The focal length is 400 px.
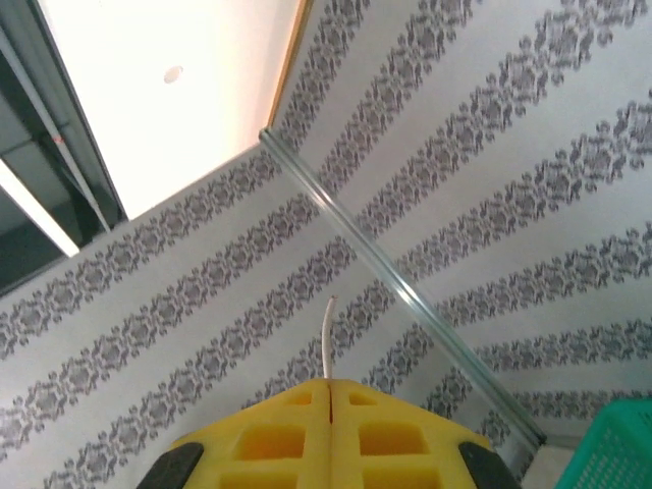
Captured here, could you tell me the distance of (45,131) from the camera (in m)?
3.037

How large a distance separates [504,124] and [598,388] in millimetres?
510

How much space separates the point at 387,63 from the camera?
62.1cm

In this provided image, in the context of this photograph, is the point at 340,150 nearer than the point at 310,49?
No

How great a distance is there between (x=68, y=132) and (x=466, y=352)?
136.13 inches

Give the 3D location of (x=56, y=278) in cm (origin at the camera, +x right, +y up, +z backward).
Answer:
(-49.2, -5.4, -72.4)

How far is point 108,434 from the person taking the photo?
68.2 centimetres

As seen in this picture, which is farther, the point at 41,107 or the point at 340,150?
the point at 41,107

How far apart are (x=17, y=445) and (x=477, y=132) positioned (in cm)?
86.9

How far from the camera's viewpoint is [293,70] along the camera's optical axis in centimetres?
78.1

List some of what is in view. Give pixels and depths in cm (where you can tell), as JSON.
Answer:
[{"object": "white cable", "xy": [327, 337]}, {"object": "teal basket", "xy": [610, 447], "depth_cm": 63.4}, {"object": "patterned wall", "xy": [458, 153], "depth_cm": 62.5}]

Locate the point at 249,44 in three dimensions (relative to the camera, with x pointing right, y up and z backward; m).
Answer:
(-0.488, 1.292, -2.516)

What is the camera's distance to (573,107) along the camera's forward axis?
47.1cm

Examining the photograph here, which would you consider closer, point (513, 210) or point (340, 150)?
point (513, 210)

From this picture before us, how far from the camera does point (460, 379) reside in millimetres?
921

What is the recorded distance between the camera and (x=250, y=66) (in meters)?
2.699

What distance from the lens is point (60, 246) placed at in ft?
9.238

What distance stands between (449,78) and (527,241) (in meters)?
0.280
